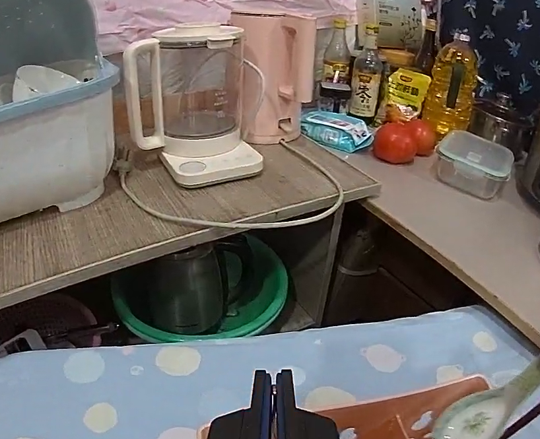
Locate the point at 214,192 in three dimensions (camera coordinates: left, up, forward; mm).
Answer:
(79, 39, 578)

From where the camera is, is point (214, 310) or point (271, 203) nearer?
point (271, 203)

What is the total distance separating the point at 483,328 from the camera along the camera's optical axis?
0.47 metres

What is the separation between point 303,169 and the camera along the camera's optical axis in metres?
0.66

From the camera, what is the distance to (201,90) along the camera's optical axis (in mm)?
578

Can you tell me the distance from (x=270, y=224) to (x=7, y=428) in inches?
15.12

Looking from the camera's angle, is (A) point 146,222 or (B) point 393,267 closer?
(A) point 146,222

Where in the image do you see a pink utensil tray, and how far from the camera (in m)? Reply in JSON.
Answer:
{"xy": [379, 408], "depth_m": 0.220}

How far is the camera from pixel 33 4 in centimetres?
46.1

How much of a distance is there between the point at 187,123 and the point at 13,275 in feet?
1.09

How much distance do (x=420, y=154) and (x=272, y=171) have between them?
0.37m

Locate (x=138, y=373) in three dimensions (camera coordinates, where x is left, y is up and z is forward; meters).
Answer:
(0.137, -0.156, 0.383)

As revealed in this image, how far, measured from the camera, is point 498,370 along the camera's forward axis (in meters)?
0.41

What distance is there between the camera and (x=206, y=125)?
602 millimetres

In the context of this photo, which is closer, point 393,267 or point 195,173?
point 195,173

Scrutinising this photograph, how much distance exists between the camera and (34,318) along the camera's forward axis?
0.69m

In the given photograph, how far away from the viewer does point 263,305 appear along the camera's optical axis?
2.488 feet

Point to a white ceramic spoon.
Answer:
[471, 420]

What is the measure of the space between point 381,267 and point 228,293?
324mm
